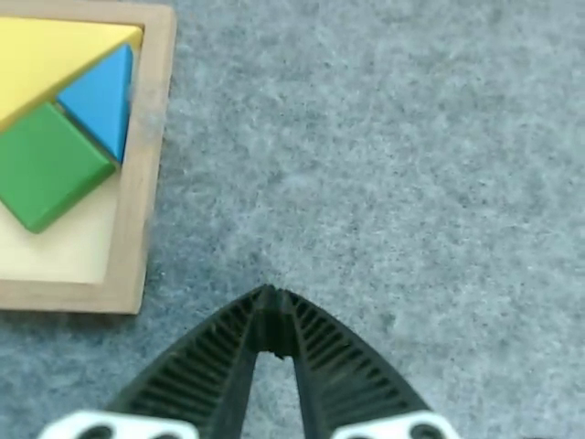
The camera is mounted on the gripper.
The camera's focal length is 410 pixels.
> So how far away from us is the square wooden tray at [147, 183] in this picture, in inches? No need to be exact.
6 in
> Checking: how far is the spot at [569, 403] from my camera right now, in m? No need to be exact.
0.14 m
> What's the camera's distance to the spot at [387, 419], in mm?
77 mm
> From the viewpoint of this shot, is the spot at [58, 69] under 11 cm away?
no
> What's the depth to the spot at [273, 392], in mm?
137 mm
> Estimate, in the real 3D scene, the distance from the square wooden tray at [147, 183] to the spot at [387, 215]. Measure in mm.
87 mm
